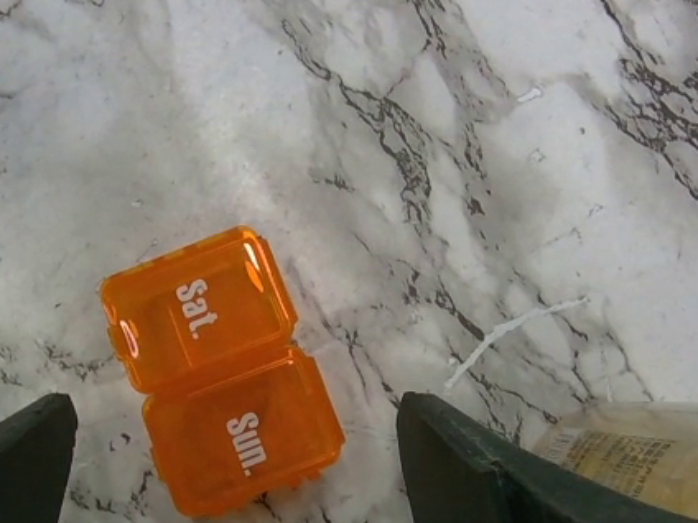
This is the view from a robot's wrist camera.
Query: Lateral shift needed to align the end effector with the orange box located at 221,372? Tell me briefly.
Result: Roughly 0.3cm left for the orange box located at 221,372.
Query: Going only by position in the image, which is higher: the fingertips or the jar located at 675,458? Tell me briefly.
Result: In the image, the fingertips appear higher than the jar located at 675,458.
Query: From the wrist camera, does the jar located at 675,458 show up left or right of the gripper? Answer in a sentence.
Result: I'd say right.
